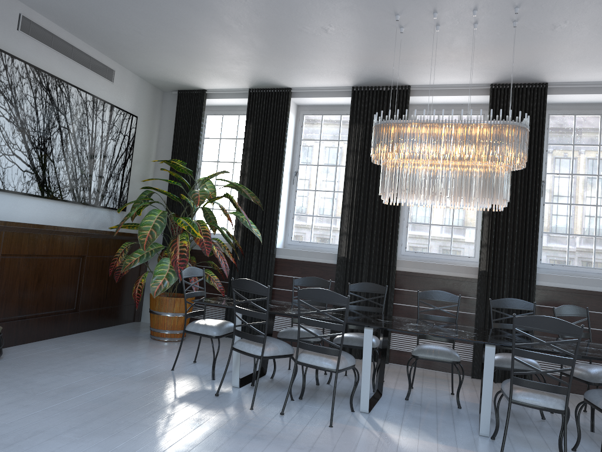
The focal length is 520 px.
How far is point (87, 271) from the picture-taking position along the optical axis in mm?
6170

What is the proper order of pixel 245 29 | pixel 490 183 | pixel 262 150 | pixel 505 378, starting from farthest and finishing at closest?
pixel 262 150
pixel 505 378
pixel 245 29
pixel 490 183

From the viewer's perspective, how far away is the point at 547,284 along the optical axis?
5620 mm

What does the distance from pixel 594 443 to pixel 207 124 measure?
604cm

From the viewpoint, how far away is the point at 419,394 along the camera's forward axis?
4.80 metres

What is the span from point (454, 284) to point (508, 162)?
2.28 meters

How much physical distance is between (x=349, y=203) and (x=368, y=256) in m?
0.69

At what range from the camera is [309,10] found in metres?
4.58

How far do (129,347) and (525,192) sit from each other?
4624 millimetres

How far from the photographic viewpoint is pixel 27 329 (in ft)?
17.4

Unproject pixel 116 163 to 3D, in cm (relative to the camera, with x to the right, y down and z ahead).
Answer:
(-233, -53, 657)

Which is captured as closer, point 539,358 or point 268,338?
point 539,358

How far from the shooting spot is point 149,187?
618 centimetres

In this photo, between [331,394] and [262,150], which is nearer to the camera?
[331,394]

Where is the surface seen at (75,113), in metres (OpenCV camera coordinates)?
(-2.50, -1.01, 5.78)

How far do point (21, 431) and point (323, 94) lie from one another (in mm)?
5007

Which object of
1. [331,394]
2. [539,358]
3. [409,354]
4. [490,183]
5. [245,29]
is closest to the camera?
[539,358]

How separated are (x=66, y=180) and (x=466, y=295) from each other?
4631 mm

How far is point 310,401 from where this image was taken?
4.26m

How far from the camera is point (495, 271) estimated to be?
5739mm

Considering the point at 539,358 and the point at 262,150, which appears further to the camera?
the point at 262,150

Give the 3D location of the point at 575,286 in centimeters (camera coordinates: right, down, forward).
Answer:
(291, 86, 553)

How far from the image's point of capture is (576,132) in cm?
602
